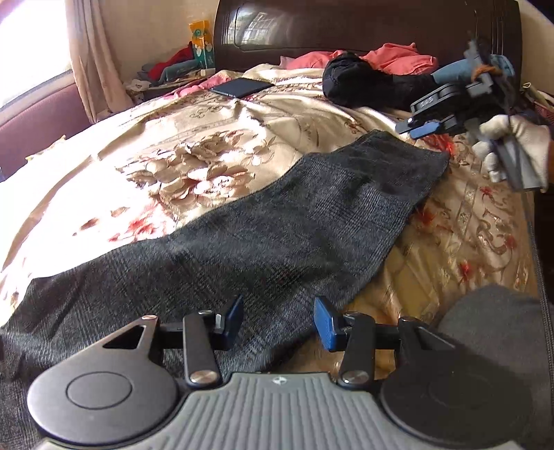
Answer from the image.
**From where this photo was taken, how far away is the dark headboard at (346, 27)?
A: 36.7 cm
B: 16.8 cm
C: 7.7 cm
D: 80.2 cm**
D

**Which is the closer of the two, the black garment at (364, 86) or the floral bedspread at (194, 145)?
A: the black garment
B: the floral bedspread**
B

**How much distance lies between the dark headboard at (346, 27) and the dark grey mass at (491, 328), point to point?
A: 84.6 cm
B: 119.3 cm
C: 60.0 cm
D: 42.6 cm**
B

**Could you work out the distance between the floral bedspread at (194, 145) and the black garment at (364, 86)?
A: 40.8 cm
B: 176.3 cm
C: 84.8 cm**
A

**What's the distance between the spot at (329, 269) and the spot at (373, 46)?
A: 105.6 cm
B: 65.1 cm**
A

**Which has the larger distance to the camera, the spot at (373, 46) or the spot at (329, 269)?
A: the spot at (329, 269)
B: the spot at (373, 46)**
B

